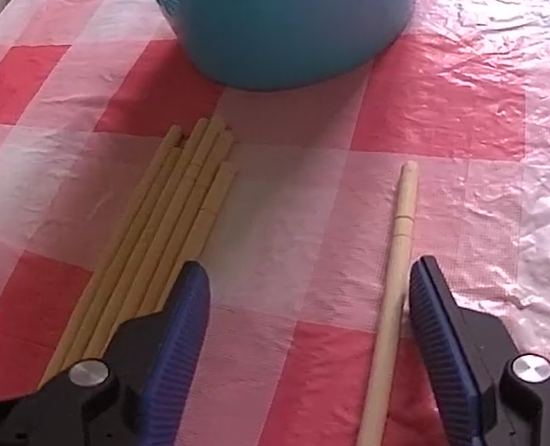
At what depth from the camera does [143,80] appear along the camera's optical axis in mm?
210

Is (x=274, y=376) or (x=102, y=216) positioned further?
(x=102, y=216)

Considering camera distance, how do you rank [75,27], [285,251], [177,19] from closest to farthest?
[285,251] < [177,19] < [75,27]

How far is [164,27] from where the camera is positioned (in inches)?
8.99

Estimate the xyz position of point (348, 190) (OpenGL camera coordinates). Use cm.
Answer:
(2.2, 1.0, -15.2)

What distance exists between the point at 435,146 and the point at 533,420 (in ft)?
0.321

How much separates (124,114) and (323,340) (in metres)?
0.126

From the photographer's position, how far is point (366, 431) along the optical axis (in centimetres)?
11.4

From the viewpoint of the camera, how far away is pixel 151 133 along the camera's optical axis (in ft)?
0.627

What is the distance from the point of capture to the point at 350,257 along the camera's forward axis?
0.461ft

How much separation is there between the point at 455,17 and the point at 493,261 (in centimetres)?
10.2

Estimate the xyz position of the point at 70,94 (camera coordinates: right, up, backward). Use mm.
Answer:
(-97, 57, -223)

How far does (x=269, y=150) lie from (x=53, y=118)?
0.368 ft

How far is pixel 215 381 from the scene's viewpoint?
5.22 inches

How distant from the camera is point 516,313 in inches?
4.60

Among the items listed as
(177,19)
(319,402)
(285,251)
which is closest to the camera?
(319,402)

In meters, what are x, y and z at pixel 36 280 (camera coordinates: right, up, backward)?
(-0.085, -0.022, -0.169)

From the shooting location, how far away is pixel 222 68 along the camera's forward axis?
183mm

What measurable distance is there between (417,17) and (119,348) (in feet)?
0.525

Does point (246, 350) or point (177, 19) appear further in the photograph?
point (177, 19)

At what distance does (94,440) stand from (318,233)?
0.091 metres

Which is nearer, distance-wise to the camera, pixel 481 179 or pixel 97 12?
pixel 481 179

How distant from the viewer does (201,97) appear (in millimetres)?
194
